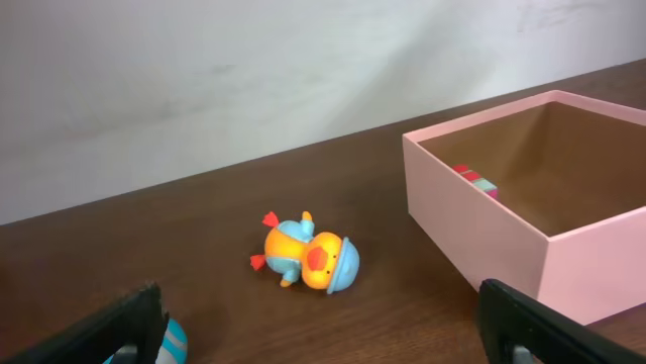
you're the gripper. is the duck toy at (317, 258) less than 14 inches from your fingertips? (yes/no) Yes
